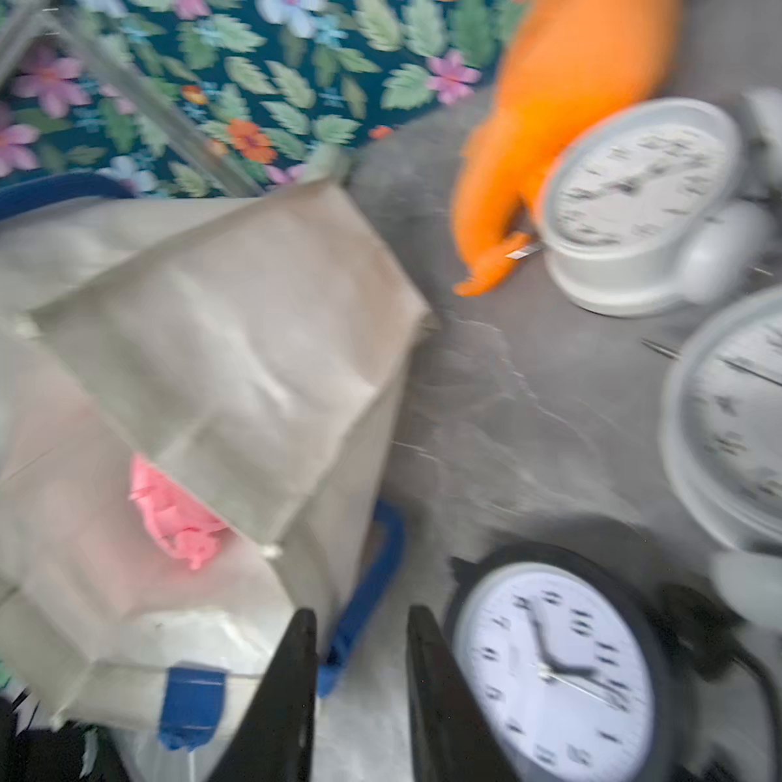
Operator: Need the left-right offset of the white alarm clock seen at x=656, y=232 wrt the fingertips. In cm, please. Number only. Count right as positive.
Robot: +15.4
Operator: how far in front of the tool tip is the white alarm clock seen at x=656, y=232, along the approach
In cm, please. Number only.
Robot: 16.7
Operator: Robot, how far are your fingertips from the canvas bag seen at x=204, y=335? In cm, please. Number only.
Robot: 15.5
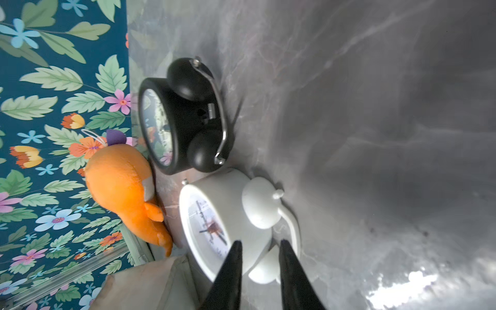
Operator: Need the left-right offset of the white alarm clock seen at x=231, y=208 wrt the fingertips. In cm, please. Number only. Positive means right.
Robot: -1.7
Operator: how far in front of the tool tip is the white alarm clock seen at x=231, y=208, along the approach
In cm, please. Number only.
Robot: 2.9
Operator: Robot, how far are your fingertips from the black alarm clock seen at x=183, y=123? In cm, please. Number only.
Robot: 9.2
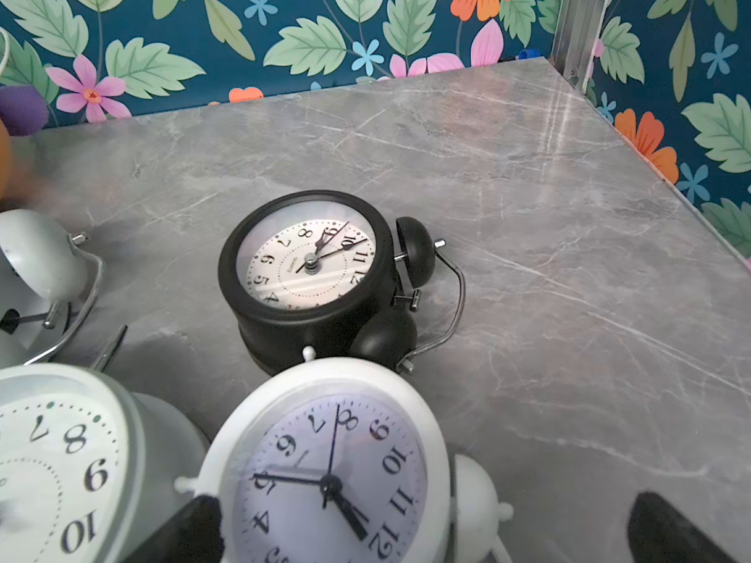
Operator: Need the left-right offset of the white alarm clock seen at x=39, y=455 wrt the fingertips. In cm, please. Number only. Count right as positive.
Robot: -12.0
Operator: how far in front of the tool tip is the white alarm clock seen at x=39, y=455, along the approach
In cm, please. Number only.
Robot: 3.1
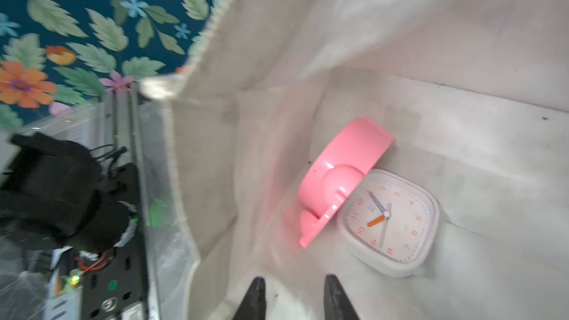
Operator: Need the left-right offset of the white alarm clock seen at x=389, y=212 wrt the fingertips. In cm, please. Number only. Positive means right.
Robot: +10.6
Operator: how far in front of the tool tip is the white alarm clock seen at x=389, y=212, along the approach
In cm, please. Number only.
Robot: 13.3
